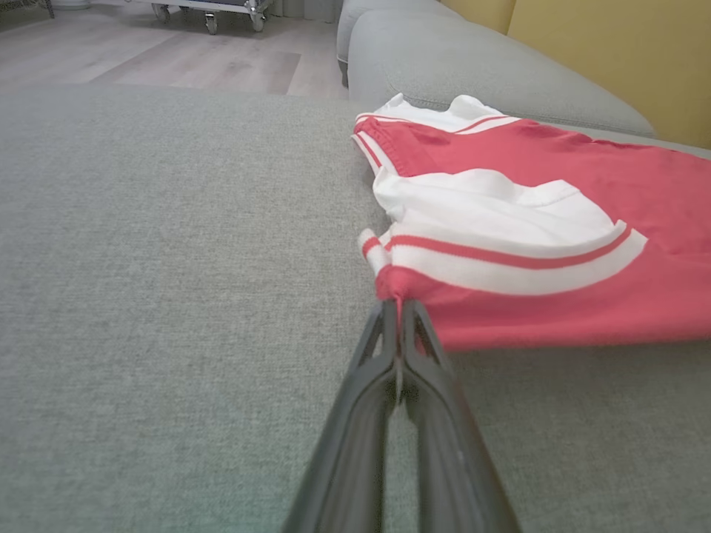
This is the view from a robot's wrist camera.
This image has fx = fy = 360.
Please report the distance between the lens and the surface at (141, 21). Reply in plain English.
The distance between the lens and the surface at (141, 21) is 92.6 in.

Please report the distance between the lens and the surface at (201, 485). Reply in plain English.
Seen from the camera, the surface at (201, 485) lies at a depth of 4.4 in.

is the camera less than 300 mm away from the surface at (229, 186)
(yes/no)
Yes.

